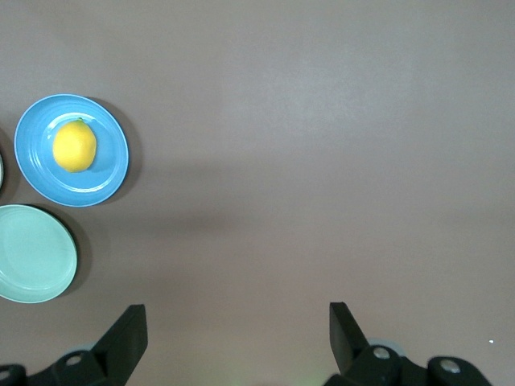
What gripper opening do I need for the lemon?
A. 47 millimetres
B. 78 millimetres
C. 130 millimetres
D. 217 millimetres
B. 78 millimetres

